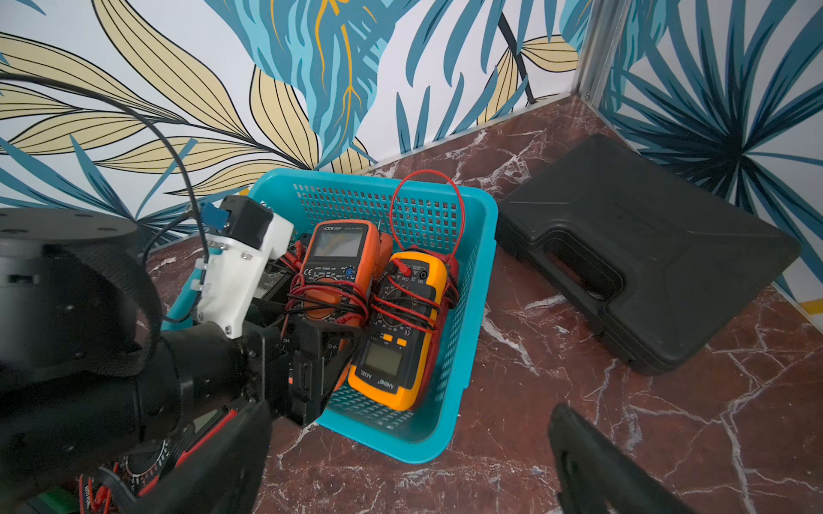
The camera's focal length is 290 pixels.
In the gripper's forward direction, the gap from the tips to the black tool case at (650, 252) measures 0.21 m.
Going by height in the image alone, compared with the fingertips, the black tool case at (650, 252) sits higher.
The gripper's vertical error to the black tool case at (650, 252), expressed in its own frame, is 0.05 m down.
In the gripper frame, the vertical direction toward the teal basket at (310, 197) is down.
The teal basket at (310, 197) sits 0.40 m from the gripper's fingertips.
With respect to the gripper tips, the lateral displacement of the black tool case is 0.25 m to the right.
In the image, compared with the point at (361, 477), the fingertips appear higher.
